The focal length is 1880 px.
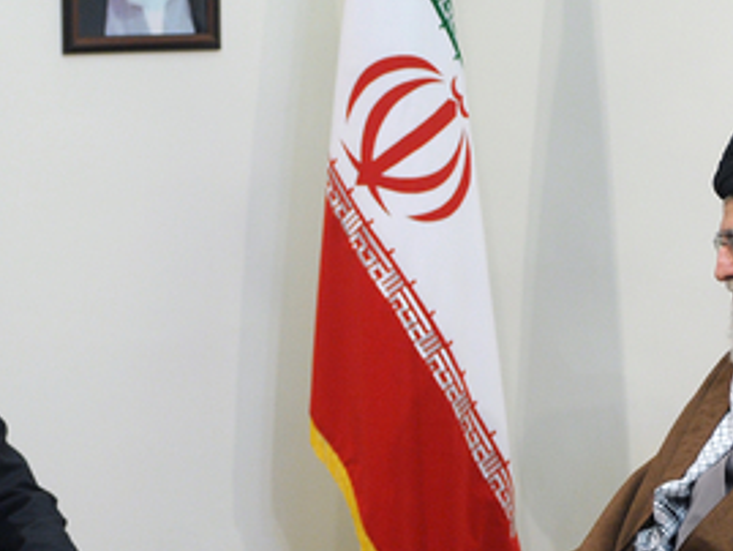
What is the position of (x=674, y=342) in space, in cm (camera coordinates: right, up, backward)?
(70, -15, -433)

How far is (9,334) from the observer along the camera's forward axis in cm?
422

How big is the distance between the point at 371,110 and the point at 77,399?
3.11 feet

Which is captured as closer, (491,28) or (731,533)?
(731,533)

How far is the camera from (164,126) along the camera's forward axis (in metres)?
4.44

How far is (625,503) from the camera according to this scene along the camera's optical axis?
341cm

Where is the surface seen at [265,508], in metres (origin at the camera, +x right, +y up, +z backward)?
(-0.25, -0.58, -4.64)

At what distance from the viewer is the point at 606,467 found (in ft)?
14.8

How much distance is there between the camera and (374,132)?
425 centimetres

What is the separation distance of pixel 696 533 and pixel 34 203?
1.82 m

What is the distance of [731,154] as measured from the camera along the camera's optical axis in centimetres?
325

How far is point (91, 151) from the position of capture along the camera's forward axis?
4.33 m

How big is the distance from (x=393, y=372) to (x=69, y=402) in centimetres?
75

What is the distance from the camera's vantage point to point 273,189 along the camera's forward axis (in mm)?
4628

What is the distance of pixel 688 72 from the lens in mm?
4297

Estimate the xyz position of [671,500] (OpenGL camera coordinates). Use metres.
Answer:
(0.53, -0.39, -3.31)

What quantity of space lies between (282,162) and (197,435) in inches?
27.6

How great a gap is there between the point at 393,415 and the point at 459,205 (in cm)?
50

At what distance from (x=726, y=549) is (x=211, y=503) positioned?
176cm

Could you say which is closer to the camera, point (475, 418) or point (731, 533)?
point (731, 533)
